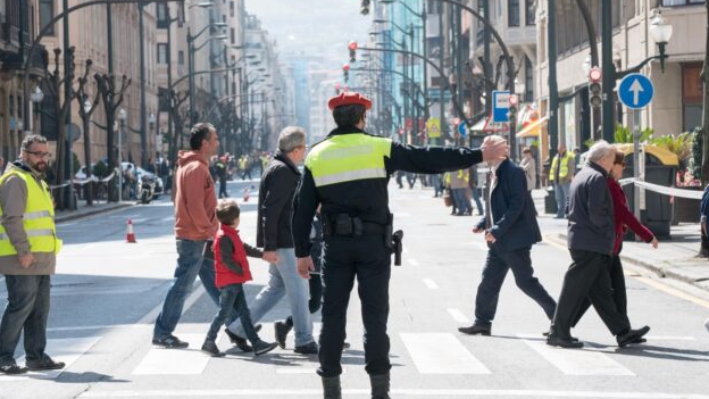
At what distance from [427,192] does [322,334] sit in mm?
60541

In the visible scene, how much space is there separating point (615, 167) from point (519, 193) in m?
0.82

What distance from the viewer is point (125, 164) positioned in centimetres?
6873

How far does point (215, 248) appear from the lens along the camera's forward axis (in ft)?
42.9

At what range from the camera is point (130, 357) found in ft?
42.1

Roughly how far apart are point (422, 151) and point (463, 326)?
525cm

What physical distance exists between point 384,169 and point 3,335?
3765 millimetres

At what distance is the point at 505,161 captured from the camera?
14.3m

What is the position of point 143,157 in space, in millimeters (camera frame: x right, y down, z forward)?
(-9345, -1864, 74671)

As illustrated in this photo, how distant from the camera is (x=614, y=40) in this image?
51321 mm

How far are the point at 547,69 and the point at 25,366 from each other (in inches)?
2212

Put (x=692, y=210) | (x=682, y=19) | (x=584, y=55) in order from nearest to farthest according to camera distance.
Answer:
(x=692, y=210) < (x=682, y=19) < (x=584, y=55)

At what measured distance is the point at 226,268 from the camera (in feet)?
42.8

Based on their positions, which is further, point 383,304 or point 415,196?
point 415,196

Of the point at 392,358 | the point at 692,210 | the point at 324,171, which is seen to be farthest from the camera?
the point at 692,210

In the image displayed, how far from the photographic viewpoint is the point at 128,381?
11.3 metres

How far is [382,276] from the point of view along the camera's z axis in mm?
9681

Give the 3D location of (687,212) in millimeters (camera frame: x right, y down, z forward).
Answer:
(6271, 235, 31759)

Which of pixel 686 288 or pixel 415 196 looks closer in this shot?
pixel 686 288

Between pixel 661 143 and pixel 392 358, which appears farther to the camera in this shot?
pixel 661 143

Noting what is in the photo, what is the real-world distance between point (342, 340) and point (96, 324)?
6318 mm

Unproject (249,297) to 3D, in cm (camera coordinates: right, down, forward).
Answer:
(-114, 106, 1833)

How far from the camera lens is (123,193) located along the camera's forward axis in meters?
66.8
